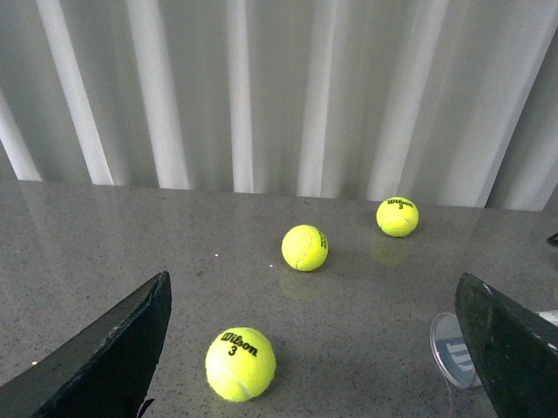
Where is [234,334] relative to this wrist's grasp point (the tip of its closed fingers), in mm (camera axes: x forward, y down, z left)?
(238, 97, 52)

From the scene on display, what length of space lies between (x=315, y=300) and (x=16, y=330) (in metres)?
0.362

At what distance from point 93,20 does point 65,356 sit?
0.663 m

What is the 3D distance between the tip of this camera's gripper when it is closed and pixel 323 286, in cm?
40.2

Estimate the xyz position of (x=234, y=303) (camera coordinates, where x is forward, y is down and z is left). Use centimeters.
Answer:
(45.5, 11.7, 5.8)

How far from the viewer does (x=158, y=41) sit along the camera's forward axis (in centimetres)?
56.1

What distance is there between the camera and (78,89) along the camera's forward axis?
60.3 cm

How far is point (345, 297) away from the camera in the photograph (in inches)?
18.71

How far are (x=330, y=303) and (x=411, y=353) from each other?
0.115m

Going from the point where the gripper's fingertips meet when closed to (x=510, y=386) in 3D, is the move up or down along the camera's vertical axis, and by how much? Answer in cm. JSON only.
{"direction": "down", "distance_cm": 1.8}

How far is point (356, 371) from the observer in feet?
1.243

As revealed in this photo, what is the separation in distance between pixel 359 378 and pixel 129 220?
1.496 ft

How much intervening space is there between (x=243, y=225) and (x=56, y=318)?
30.7 centimetres

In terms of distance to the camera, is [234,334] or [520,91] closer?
[234,334]

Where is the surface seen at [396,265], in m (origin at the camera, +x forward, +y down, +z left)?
(0.542, 0.080, -0.184)

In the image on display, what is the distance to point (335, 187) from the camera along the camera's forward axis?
71.5 centimetres

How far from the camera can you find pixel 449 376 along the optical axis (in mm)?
376

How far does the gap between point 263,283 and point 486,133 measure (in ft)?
1.614

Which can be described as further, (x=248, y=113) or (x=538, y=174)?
(x=538, y=174)

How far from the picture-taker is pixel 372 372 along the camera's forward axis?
379 mm

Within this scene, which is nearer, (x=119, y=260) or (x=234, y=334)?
(x=234, y=334)

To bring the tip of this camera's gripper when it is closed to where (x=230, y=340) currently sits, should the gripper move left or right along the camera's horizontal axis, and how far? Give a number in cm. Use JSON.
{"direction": "left", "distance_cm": 5.5}

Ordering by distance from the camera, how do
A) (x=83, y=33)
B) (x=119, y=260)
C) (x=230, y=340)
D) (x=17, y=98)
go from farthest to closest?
(x=17, y=98), (x=83, y=33), (x=119, y=260), (x=230, y=340)

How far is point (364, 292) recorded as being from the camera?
48.8cm

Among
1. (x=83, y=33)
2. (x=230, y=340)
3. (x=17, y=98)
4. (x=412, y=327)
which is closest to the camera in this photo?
(x=230, y=340)

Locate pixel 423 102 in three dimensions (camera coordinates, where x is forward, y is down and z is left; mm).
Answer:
(605, -196, -253)

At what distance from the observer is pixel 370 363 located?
1.275 feet
